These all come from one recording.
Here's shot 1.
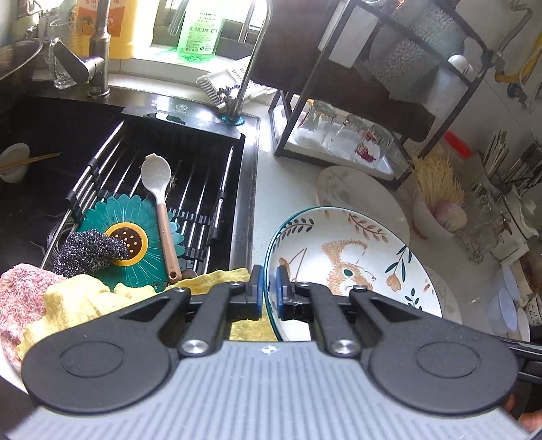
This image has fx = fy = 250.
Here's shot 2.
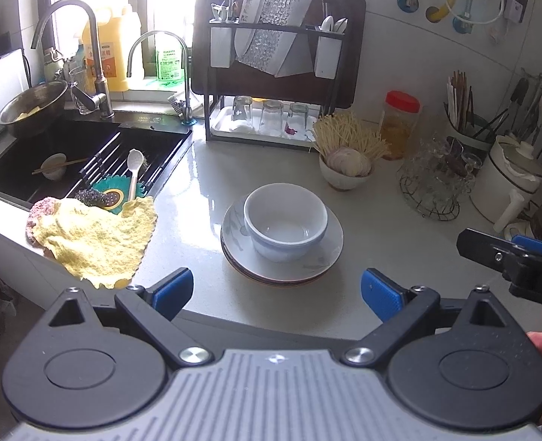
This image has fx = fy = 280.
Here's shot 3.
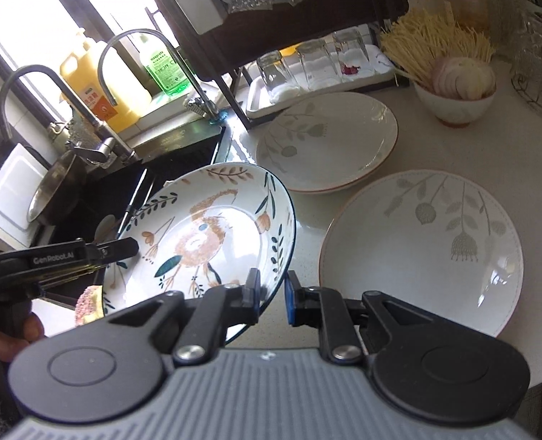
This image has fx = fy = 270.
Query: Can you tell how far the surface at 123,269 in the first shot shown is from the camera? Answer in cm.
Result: approximately 29.2 centimetres
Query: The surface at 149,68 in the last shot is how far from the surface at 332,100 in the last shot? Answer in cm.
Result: approximately 47.9 centimetres
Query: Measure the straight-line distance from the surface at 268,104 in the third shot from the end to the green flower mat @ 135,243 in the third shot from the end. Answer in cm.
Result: approximately 40.3 centimetres
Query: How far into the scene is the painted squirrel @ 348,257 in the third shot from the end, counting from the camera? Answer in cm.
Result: approximately 22.4 centimetres
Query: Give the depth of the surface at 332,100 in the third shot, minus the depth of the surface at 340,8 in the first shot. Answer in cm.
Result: 9.9 centimetres
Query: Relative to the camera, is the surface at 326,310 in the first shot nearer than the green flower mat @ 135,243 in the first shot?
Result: yes
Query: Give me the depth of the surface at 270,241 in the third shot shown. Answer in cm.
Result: approximately 17.3 centimetres
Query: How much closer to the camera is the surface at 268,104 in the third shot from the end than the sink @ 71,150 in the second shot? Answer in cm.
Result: 26.7 centimetres
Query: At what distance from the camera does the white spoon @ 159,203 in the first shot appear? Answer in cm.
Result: approximately 35.3 centimetres
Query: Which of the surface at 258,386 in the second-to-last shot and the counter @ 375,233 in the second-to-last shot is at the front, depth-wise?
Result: the surface at 258,386 in the second-to-last shot
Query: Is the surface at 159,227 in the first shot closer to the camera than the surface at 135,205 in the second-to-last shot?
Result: yes
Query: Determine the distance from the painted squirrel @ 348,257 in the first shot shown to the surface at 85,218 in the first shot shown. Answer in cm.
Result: approximately 36.2 centimetres
